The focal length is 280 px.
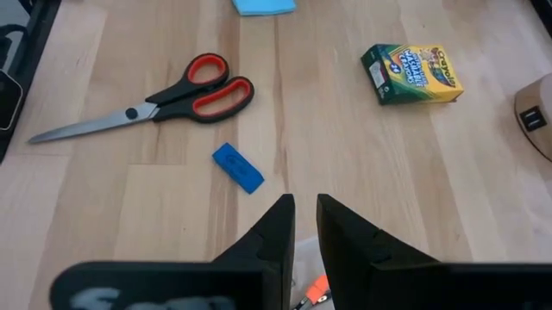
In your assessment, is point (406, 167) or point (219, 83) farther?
point (406, 167)

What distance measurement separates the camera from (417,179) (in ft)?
0.982

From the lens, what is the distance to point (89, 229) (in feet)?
0.694

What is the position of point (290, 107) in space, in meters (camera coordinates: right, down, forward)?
(0.014, -0.052, 0.299)

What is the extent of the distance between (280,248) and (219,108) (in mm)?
231

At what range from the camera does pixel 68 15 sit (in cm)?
28.1

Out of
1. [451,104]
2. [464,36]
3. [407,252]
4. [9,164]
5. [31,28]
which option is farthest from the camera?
[464,36]

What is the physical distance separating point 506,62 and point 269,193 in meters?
0.432

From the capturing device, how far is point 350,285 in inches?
2.74

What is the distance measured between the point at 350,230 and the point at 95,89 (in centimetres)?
27.4

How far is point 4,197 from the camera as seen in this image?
207mm

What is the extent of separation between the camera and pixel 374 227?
0.248 feet

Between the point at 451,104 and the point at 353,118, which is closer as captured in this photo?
the point at 353,118

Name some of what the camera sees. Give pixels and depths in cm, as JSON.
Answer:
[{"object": "orange pen", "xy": [315, 288], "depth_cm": 21.9}]

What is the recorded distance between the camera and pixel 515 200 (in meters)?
0.319

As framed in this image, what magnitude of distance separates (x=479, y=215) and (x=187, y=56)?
35.6 centimetres

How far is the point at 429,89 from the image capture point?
1.053 ft

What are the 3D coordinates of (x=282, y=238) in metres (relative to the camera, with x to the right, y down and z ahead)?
(0.001, 0.020, 0.069)
